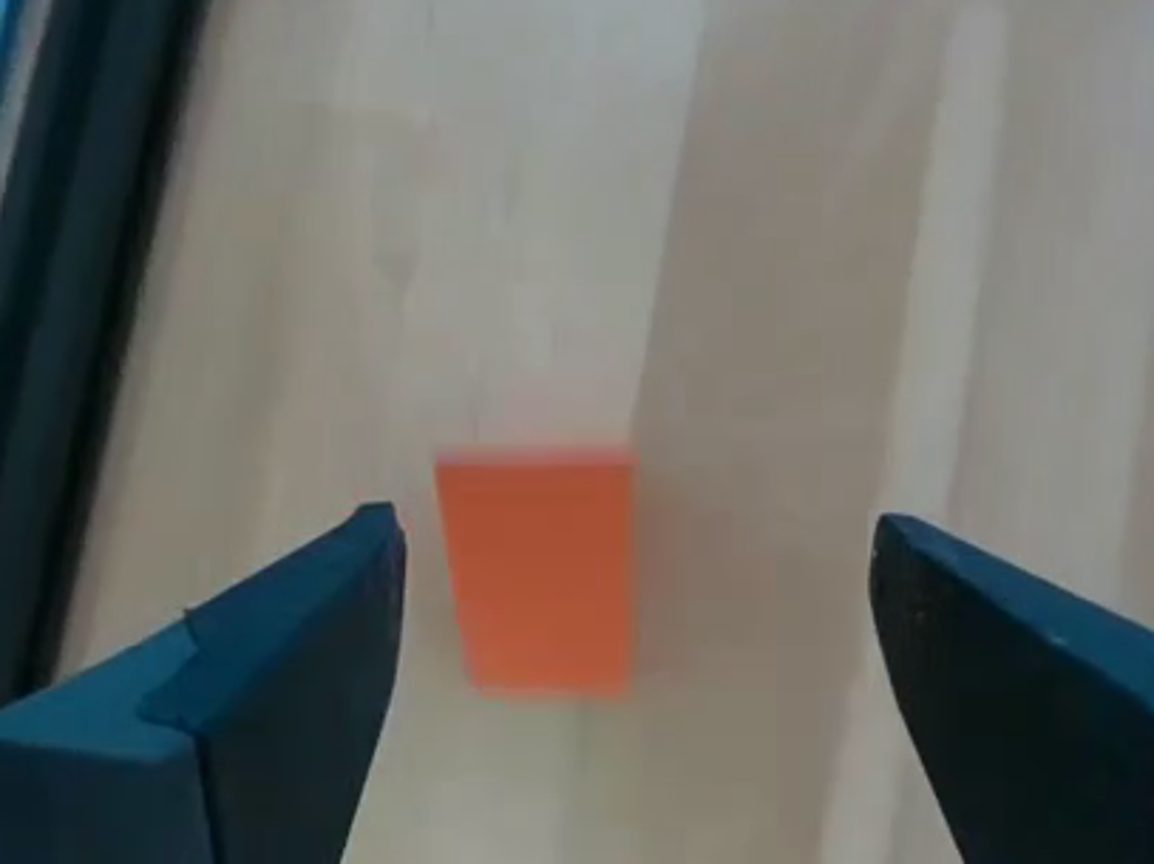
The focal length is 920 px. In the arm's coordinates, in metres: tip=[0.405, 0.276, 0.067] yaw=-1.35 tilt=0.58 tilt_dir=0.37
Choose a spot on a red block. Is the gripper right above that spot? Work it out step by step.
Red block: pixel (537, 570)
Where the gripper would land: (647, 571)
Error right in the picture ≈ -0.019 m
Error up in the picture ≈ -0.001 m
Picture right, in the arm's axes = (cos(yaw), sin(yaw)) = (cos(-1.35), sin(-1.35)) = (0.219, -0.976)
Picture up, in the arm's axes = (-sin(yaw), cos(yaw)) = (0.976, 0.219)
Move = error right · picture right + error up · picture up = -0.019 · (0.219, -0.976) + (-0.001) · (0.976, 0.219) = (-0.005, 0.018) m
Goal = tip + move = (0.405, 0.276) + (-0.005, 0.018) = (0.400, 0.294) m
Distance to move = √((-0.005)² + 0.018²) = 0.019 m
Lined up (within 0.02 m)? 0.019 < 0.02, so yes
